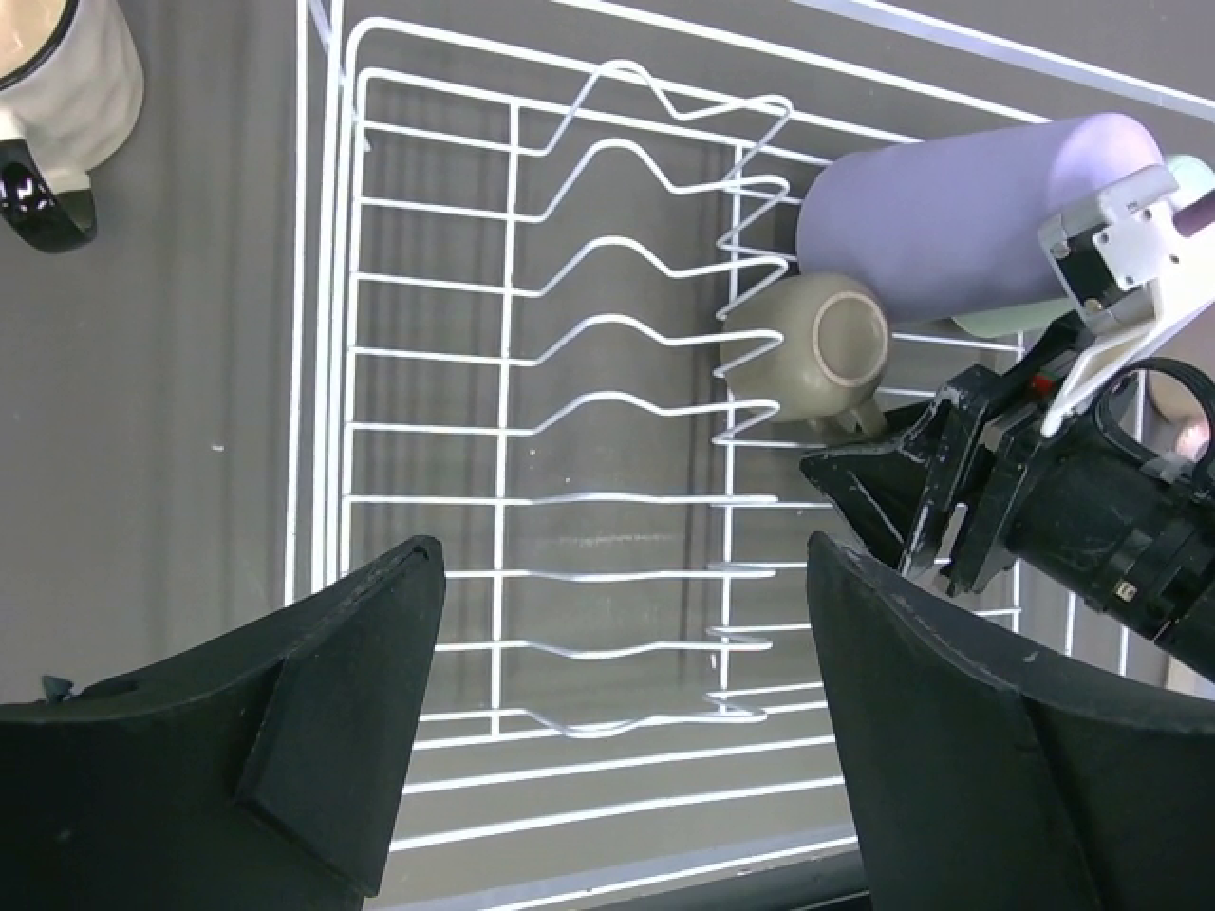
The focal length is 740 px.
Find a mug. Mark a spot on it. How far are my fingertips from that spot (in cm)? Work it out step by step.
Where the fingertips would meet: at (621, 552), depth ≈ 14.9 cm
Mug: at (824, 371), depth ≈ 30.7 cm
Ahead = object depth - fingertip depth = 30.7 - 14.9 = 15.8 cm
Right of the fingertips ≈ 8.5 cm
Down from the fingertips ≈ -5.5 cm
Straight-line distance = sqrt(ahead^2 + right^2 + down^2) = sqrt(15.8^2 + 8.5^2 + (-5.5)^2) = 18.8 cm
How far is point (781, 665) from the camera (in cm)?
39.1
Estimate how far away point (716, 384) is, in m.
0.37
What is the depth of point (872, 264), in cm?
32.3
